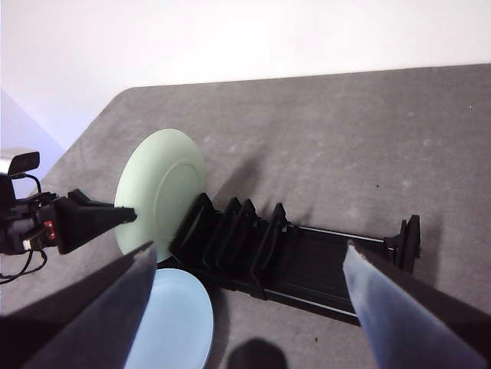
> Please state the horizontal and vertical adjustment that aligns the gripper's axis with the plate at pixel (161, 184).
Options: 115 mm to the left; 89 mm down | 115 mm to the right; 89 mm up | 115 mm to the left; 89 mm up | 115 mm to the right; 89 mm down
115 mm to the left; 89 mm down
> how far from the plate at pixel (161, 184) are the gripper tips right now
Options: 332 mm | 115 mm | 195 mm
332 mm
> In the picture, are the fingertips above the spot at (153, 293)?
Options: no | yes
yes
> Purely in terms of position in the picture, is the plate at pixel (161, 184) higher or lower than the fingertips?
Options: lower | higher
higher
